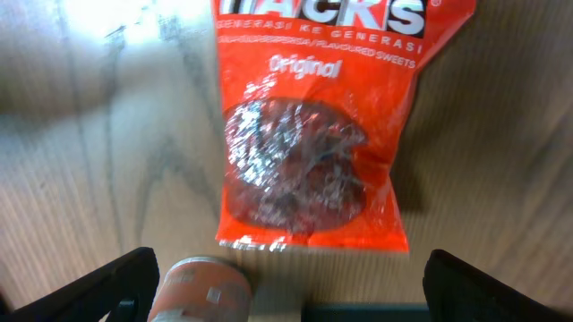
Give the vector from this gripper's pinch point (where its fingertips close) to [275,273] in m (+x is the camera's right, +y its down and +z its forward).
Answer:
(-0.009, 0.050, 0.122)

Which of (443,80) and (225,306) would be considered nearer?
(443,80)

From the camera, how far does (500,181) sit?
0.572 ft

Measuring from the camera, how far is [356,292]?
22.2 cm

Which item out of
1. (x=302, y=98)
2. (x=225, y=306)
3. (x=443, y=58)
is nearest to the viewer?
(x=302, y=98)

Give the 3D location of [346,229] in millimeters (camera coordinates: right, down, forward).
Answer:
(31, 37, 155)

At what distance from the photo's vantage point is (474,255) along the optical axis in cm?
20.1

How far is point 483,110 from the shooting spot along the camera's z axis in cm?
15.6

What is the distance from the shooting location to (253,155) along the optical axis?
13.9 centimetres

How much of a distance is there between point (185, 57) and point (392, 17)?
10.1 cm

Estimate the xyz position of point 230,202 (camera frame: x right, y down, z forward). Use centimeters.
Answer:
(-3.1, 2.3, 15.7)

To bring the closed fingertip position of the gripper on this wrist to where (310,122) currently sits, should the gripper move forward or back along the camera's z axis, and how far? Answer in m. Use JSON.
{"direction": "forward", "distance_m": 0.030}

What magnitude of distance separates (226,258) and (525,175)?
0.661ft

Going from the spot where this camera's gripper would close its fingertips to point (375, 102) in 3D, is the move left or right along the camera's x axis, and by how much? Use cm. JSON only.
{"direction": "right", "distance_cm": 3.7}

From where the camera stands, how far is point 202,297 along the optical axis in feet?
0.605

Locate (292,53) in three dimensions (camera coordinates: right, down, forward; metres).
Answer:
(0.002, -0.044, 0.117)

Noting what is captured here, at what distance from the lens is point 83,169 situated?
18.4 cm

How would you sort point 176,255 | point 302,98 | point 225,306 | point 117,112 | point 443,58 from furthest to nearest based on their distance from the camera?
point 176,255, point 225,306, point 117,112, point 443,58, point 302,98

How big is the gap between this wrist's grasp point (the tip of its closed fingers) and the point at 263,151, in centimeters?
5.7

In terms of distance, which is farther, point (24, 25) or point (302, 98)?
point (24, 25)

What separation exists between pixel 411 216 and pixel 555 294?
0.449 feet

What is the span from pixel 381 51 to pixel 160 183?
0.151 meters

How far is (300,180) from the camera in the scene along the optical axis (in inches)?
5.61

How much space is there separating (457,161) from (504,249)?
8.2 centimetres

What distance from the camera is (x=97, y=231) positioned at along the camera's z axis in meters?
0.207

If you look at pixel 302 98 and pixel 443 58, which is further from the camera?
pixel 443 58

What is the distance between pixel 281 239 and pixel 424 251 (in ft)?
0.352
